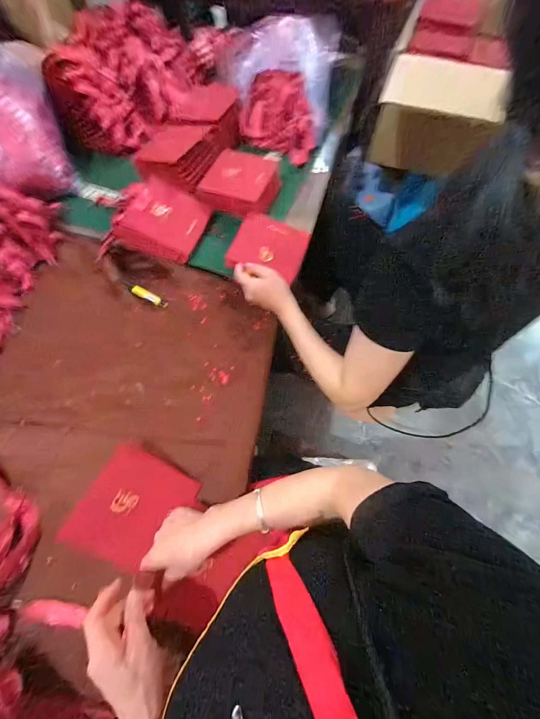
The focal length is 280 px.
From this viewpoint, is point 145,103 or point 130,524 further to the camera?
point 145,103

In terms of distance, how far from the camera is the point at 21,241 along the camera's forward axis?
21.86 inches

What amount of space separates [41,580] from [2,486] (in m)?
0.150

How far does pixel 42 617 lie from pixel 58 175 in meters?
0.822

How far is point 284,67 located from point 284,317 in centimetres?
65.3

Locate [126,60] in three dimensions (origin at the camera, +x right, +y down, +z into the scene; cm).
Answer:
(-36.4, -76.1, 70.5)

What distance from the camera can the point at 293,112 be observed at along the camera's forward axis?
727 mm

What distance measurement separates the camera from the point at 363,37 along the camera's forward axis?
756 mm

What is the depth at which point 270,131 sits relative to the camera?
726 mm

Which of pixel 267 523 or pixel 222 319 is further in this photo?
pixel 222 319

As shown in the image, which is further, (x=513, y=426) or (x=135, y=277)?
(x=513, y=426)

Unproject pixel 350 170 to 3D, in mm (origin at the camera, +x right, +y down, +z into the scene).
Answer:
(281, -659, 968)

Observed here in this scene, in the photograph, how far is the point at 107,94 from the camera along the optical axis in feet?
2.241

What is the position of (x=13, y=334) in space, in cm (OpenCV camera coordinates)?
(-50.7, -4.9, 54.8)

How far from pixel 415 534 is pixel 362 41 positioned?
115.6 centimetres

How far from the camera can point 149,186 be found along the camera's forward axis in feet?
1.871

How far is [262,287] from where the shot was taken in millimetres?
531

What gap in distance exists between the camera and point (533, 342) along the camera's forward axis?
4.688 ft

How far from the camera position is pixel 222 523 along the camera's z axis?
0.347 m

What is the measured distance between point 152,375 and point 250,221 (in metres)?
0.370

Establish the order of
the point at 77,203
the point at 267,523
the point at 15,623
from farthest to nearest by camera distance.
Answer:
1. the point at 77,203
2. the point at 15,623
3. the point at 267,523

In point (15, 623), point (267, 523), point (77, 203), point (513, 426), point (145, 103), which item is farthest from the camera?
point (513, 426)

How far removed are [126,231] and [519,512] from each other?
1.401m
